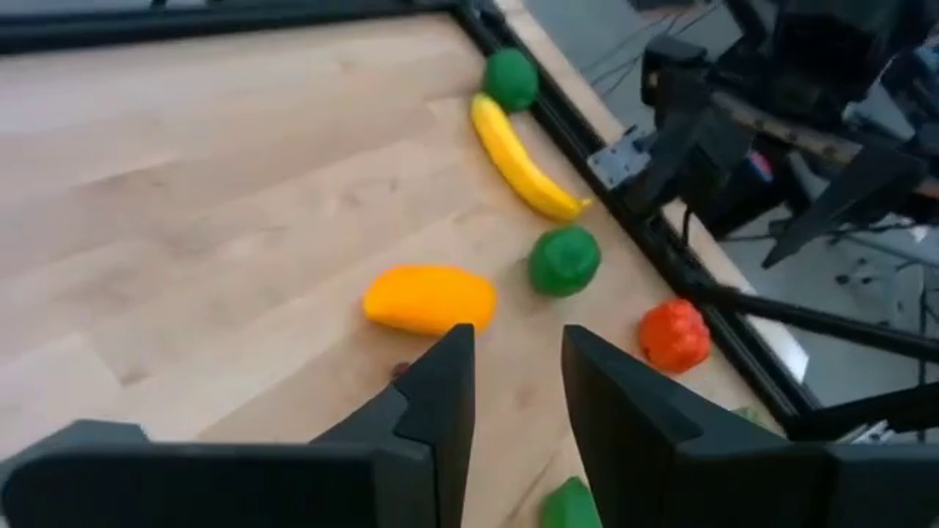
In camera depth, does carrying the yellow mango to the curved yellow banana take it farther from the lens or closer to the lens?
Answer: farther
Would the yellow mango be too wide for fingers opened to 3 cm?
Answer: yes
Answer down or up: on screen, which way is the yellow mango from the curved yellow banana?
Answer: down
